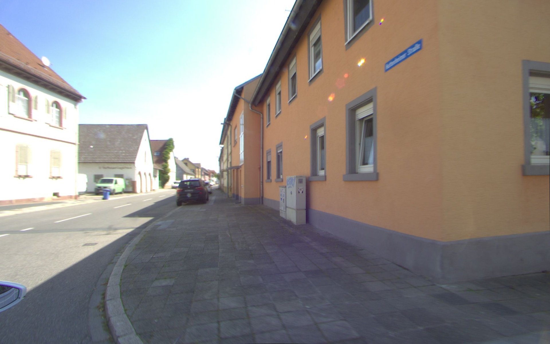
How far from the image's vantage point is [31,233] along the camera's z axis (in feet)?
28.2

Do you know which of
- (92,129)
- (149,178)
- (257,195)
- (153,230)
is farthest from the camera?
(149,178)

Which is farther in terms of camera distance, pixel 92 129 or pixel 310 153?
pixel 92 129

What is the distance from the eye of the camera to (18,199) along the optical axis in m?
18.1

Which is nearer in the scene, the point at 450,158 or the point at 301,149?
the point at 450,158

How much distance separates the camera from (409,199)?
4349 millimetres

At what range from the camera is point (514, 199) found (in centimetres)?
405

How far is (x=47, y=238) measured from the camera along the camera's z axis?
7.75 metres

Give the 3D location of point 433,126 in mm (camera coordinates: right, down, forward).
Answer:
(2191, -678, 3898)

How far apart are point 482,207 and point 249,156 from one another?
13.3 m

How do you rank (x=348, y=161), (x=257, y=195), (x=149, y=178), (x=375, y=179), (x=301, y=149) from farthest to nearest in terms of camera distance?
(x=149, y=178)
(x=257, y=195)
(x=301, y=149)
(x=348, y=161)
(x=375, y=179)

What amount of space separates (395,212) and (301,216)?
411 centimetres

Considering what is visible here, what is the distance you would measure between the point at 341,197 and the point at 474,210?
2912 millimetres

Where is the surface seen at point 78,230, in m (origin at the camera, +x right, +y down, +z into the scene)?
(-6.42, 1.66, 9.17)

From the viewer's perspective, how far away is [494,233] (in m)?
3.95

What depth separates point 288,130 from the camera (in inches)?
434

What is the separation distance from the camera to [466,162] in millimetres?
3863

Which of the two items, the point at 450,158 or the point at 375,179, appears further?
the point at 375,179

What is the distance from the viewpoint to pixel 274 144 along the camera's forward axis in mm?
13583

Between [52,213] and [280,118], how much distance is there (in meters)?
11.9

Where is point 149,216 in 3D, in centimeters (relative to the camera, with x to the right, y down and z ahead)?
(-576, 171, 1282)

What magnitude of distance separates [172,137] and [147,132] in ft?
77.6

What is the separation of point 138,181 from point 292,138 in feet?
116
